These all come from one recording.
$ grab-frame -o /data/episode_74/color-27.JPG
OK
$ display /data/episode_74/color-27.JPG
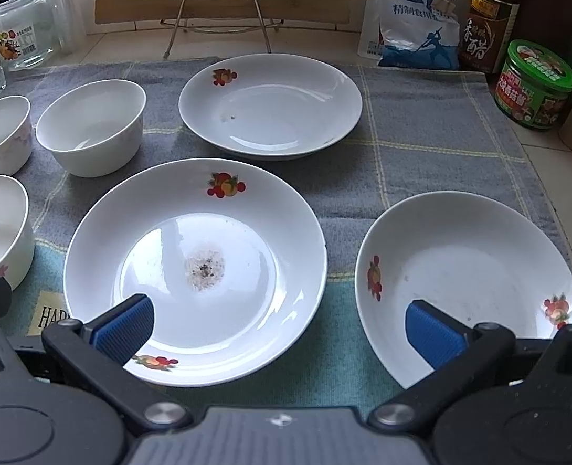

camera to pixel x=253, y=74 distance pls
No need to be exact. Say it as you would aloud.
Forty-two centimetres.
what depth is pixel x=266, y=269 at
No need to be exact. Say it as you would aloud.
Twenty-eight centimetres.
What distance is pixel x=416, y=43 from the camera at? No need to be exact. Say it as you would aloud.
Forty-five centimetres.
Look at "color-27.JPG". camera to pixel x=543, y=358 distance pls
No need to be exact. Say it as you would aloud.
Seven centimetres.
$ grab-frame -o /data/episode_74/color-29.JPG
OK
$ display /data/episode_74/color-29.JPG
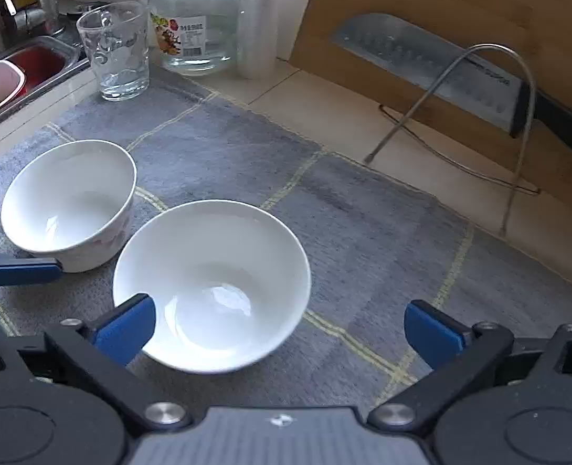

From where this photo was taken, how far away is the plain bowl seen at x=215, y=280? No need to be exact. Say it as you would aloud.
Twenty-seven centimetres.
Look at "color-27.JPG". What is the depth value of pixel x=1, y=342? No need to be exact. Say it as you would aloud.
Seven centimetres.
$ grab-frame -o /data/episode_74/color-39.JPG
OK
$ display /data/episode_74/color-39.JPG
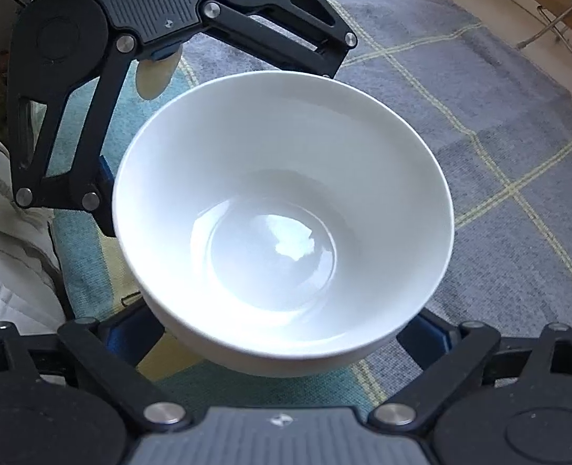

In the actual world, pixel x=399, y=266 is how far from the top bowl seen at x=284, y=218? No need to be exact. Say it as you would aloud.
Five centimetres.
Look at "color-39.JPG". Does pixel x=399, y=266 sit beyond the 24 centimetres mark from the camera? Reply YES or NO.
NO.
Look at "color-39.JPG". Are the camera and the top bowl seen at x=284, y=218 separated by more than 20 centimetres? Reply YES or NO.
NO.
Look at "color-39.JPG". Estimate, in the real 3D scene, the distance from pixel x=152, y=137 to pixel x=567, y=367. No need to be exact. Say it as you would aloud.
Thirteen centimetres.
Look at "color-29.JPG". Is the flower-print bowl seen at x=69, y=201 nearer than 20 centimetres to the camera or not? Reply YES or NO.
NO.
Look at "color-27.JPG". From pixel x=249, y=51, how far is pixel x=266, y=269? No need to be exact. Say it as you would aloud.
Thirty-five centimetres.
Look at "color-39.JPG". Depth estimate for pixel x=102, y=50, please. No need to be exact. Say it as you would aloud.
Twelve centimetres.
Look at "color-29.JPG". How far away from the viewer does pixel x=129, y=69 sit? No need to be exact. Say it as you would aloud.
Thirty-eight centimetres.
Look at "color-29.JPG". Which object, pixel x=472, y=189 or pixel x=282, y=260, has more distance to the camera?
Pixel x=472, y=189.
